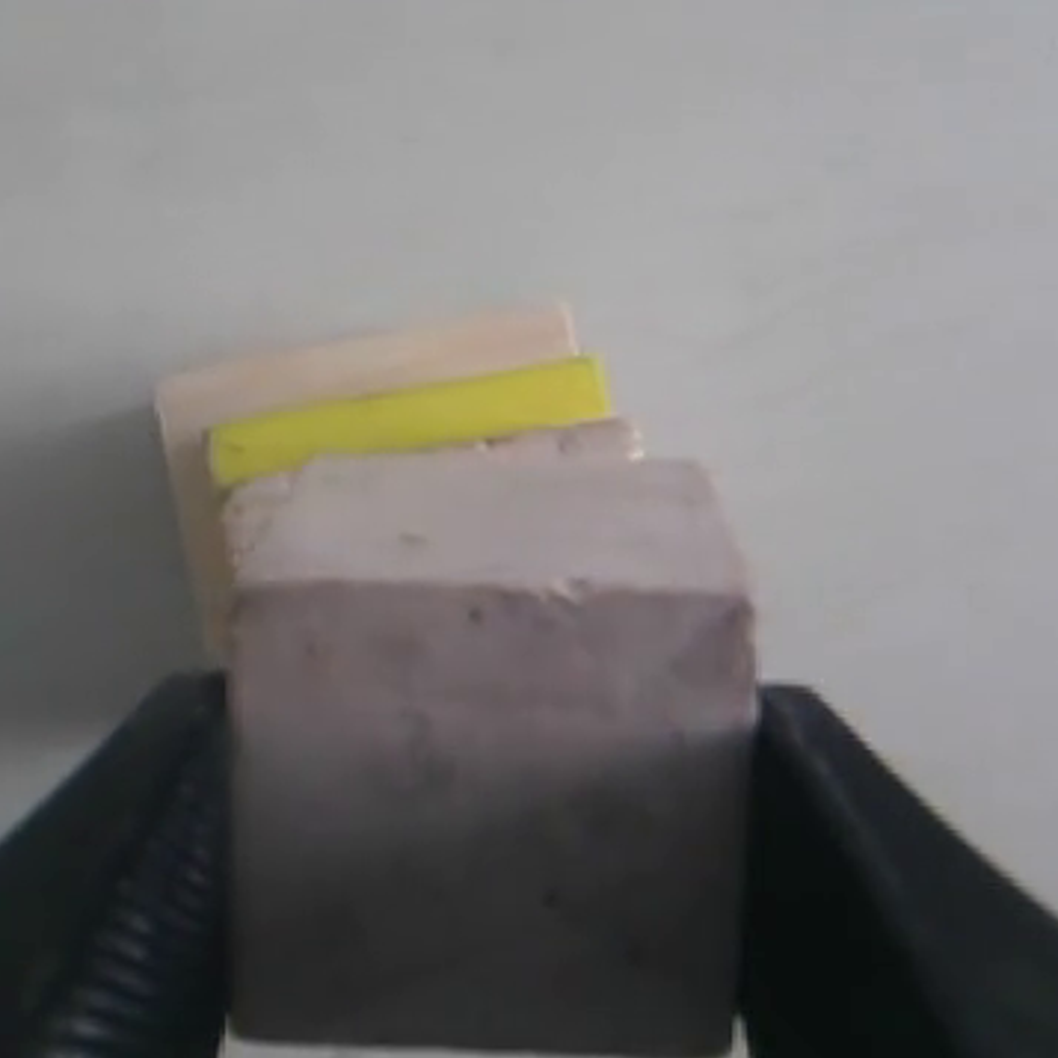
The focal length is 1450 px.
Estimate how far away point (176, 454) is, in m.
0.273
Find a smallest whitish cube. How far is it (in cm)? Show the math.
Location: (496, 703)
Endpoints: (235, 755), (748, 755)
Span in the image = 748 − 235 = 513 px
True span ≈ 3.6 cm
Distance = focal length × true span ÷ span in the image = 1450 × 3.6 ÷ 513 = 10.2 cm
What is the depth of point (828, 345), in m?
0.369
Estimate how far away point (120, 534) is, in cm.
34.7
